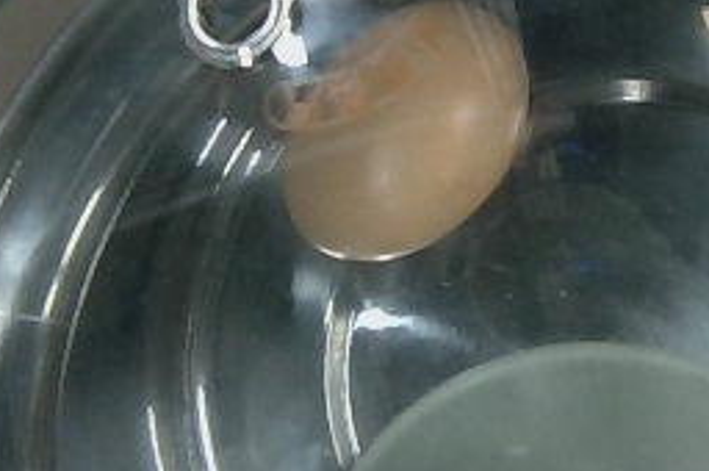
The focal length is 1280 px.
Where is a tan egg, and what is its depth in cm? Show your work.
Pixel: (408, 134)
Edges: (288, 213), (522, 54)
Size in the image = √((522 − 288)² + (213 − 54)²) = 283 px
Real size ≈ 5.7 cm
Distance from the camera = focal length × real size / size in the image = 1280 × 5.7 / 283 = 25.8 cm
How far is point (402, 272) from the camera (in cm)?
27.7
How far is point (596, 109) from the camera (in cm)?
27.2
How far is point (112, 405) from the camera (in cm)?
23.7
